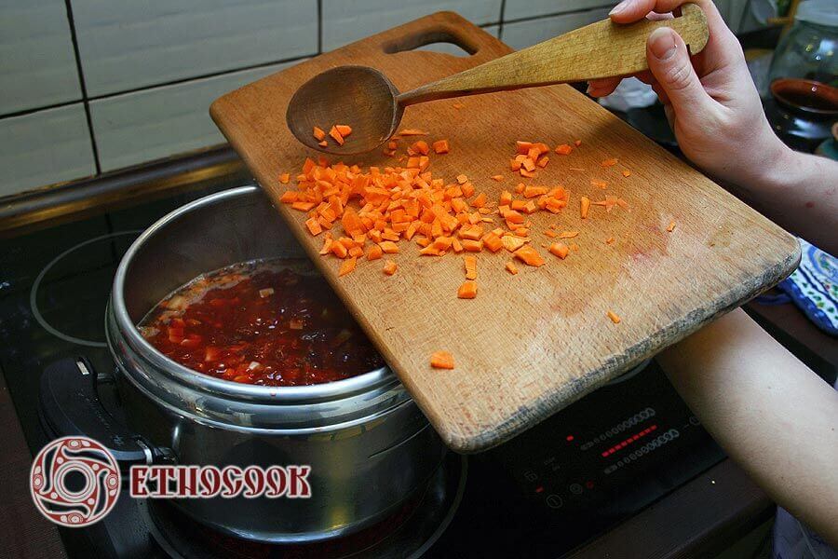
Using depth, how far is the stainless steel pot @ (260, 418) from the wooden cutting board @ (531, 306)?
7.0 inches
distance camera the wooden cutting board @ (531, 306)
27.6 inches
Confirm or deny: the wooden cutting board @ (531, 306) is wider than 20 inches.
No
From the camera, how far is the stainless steel pot?
26.0 inches
